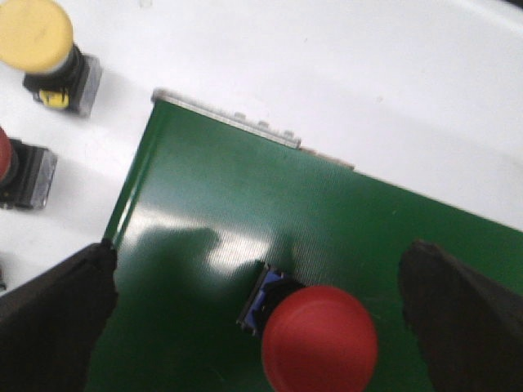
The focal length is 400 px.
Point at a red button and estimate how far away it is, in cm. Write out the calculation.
Location: (320, 339)
Edge pixels: (262, 338), (376, 338)
Apparent size = 376 - 262 = 114 px
Actual size ≈ 3.7 cm
Distance = focal length · actual size / apparent size = 400 · 3.7 / 114 = 13.0 cm
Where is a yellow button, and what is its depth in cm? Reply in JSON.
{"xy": [35, 26], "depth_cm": 19.2}
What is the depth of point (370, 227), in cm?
21.2
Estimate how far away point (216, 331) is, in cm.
19.2
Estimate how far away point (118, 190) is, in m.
0.259
